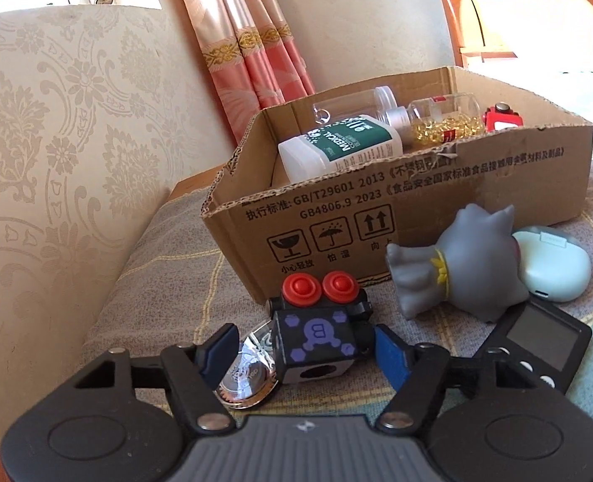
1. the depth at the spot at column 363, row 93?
0.314 meters.
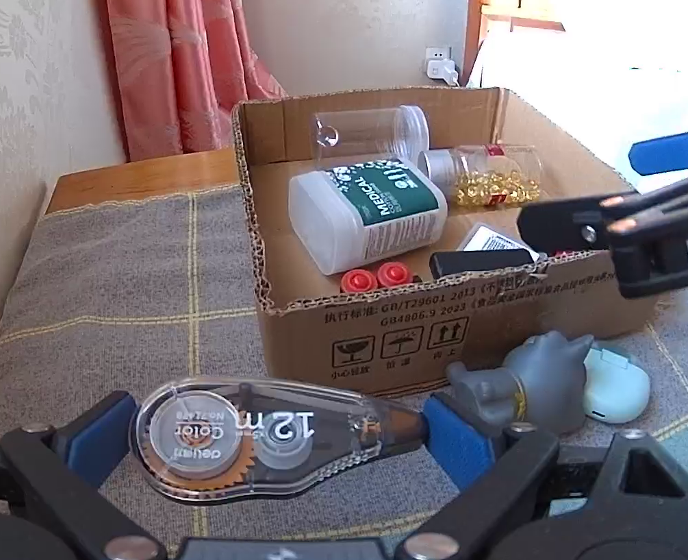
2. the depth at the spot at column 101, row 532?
0.058 meters.
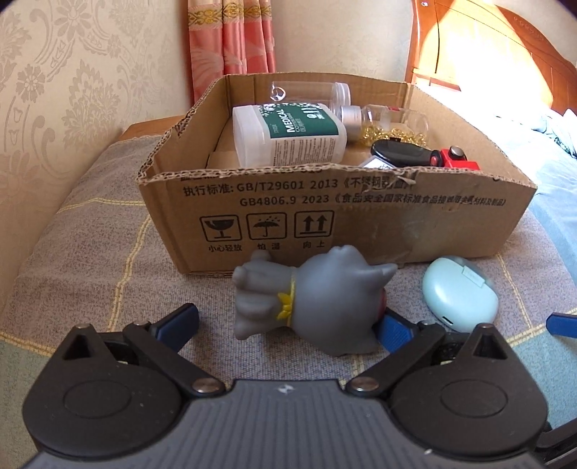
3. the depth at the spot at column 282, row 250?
0.151 meters.
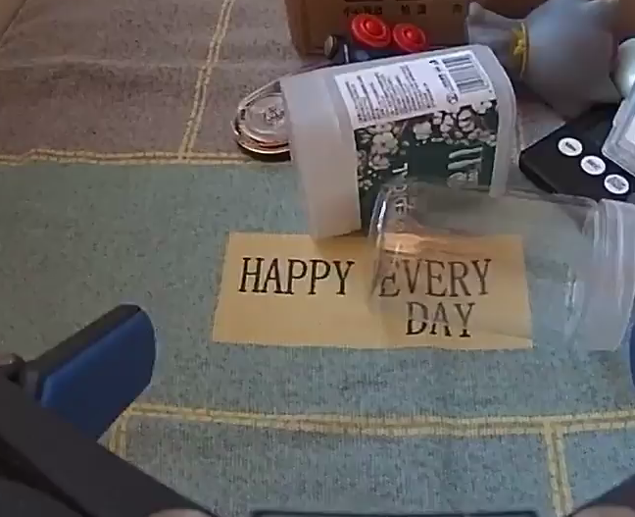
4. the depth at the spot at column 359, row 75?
0.260 meters.
